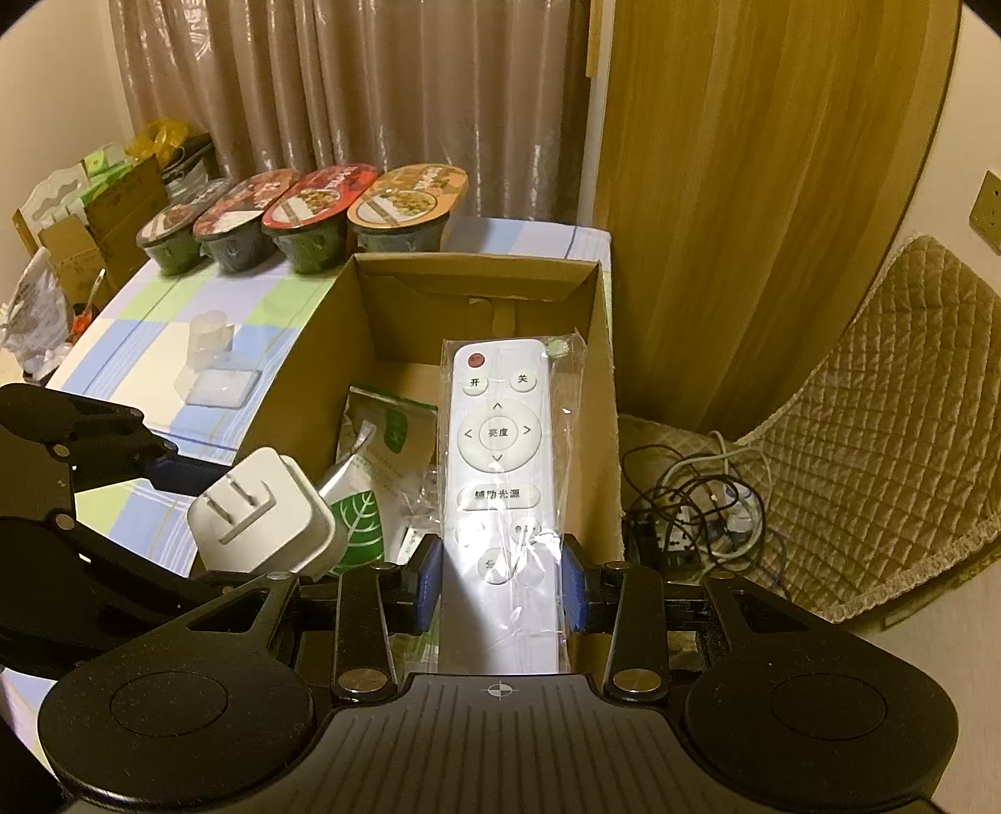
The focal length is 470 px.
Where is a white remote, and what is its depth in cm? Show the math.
Pixel: (502, 541)
Edges: (443, 506), (555, 506)
Apparent size = 555 - 443 = 112 px
Actual size ≈ 3.6 cm
Depth = focal length × actual size / apparent size = 470 × 3.6 / 112 = 15.1 cm
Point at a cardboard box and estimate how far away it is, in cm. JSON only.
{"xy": [376, 332], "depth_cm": 42.8}
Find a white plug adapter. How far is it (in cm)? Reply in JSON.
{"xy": [262, 518], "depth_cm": 17.0}
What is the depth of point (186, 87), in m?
1.087
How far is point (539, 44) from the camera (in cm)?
97.6
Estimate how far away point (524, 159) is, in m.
1.301
